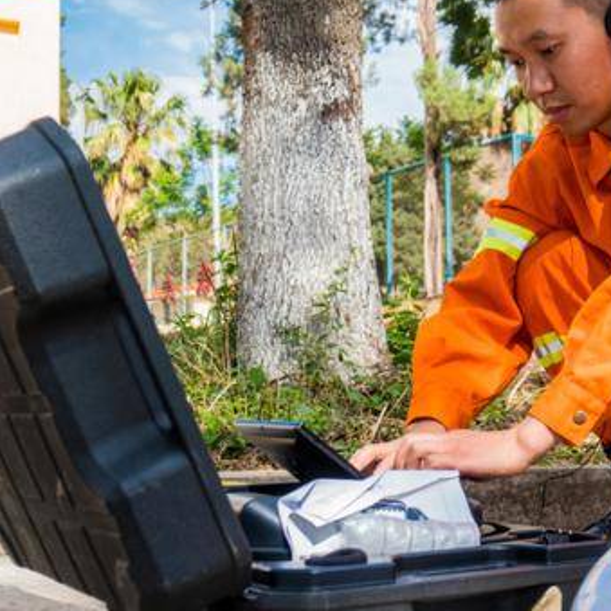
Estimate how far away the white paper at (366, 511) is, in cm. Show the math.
Opposite edges: (282, 528), (470, 504)
Real size ~ 28.7 cm
Size in the image = sqrt((470 - 282)**2 + (528 - 504)**2) = 190 px
Focal length ~ 1040 px
Depth = focal length * real size / size in the image = 1040 * 28.7 / 190 = 157.1 cm
